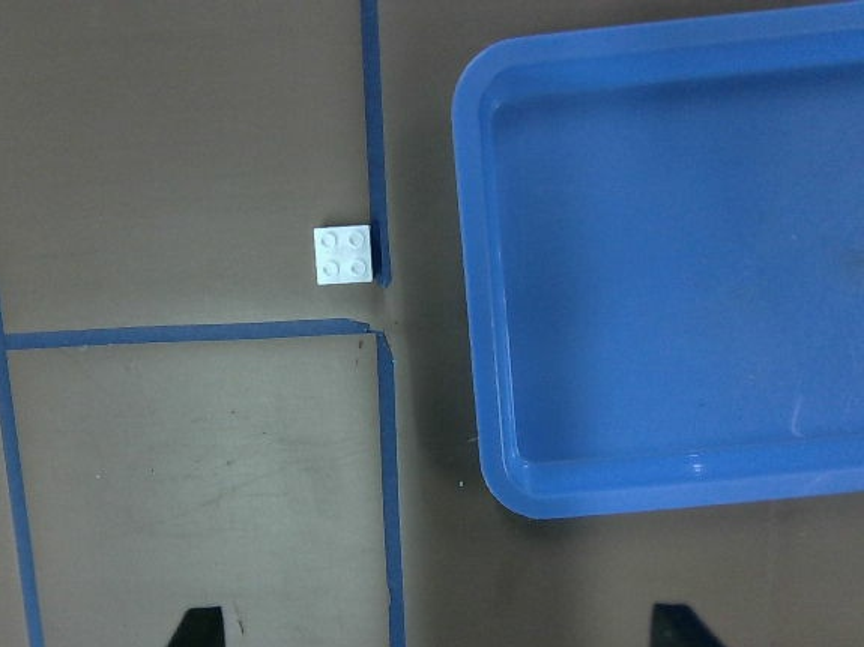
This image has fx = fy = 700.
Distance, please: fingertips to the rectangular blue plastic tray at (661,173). 329 mm.
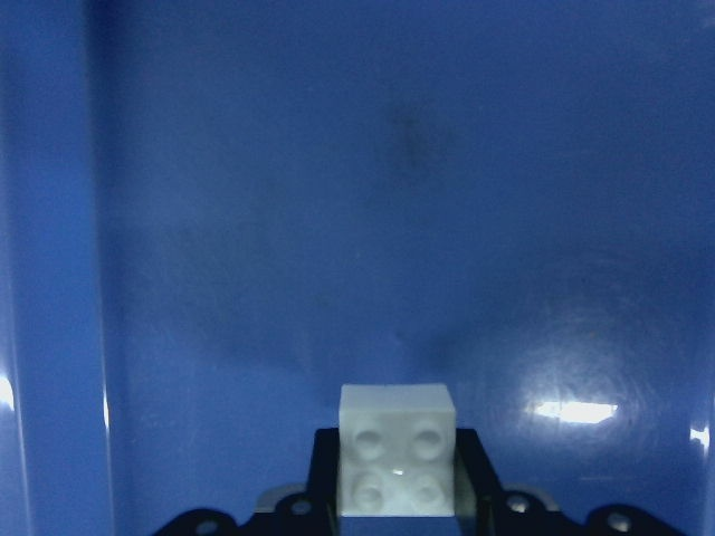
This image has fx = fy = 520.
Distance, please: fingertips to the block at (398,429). 23 mm.
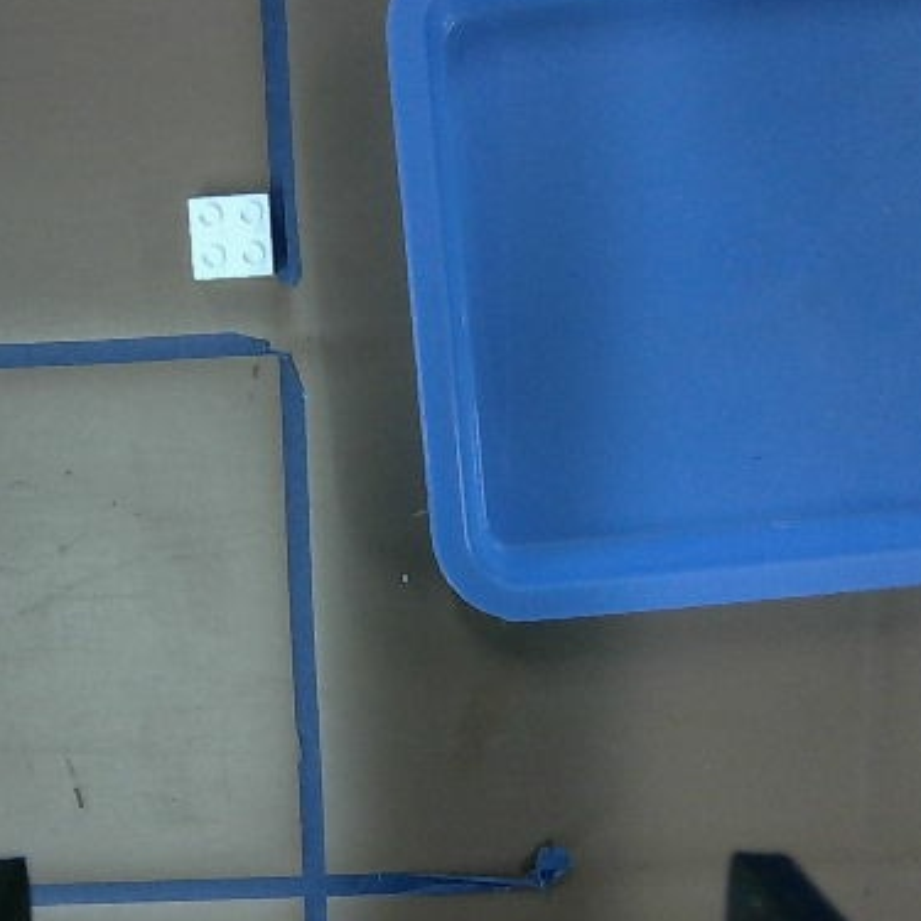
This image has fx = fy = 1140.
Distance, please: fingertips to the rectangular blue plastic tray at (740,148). 384 mm.
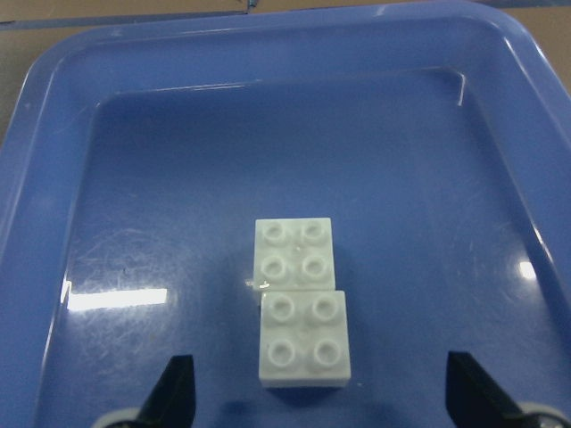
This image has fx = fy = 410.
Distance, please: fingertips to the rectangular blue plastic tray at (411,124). 139 mm.
